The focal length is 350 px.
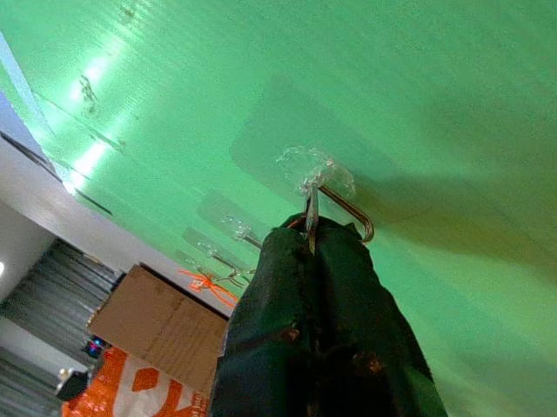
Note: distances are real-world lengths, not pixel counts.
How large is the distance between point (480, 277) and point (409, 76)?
0.075m

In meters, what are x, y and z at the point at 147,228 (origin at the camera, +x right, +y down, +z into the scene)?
(-0.131, 0.022, 0.355)

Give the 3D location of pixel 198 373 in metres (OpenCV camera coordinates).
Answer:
(-0.175, 0.373, 0.784)

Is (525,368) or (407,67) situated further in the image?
(525,368)

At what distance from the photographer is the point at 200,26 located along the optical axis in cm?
8.1

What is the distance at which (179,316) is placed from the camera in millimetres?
789

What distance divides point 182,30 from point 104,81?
2.29 inches

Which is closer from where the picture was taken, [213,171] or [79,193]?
[213,171]

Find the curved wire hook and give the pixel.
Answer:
(348, 209)

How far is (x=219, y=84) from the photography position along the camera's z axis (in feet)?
0.312

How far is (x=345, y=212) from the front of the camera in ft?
0.379

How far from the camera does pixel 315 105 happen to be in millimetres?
84

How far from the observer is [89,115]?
0.552 feet

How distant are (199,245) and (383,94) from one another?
0.775 ft

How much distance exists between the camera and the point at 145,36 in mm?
93

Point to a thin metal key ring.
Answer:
(311, 211)

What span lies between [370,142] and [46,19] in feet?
0.353

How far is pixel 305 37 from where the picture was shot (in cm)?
7.0

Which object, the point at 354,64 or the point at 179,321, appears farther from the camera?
the point at 179,321
